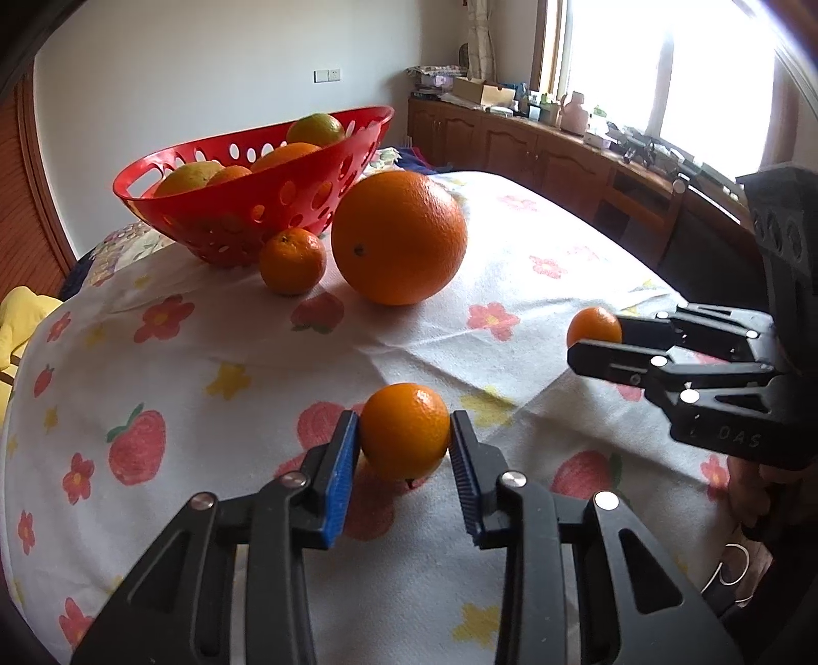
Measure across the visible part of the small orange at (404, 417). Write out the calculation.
Real span ≈ 3.7 cm
Endpoints: (404, 382), (404, 481)
Span in pixels = 481 - 382 = 99 px
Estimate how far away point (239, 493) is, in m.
0.112
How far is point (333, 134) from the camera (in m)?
0.233
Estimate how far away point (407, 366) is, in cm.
16.5
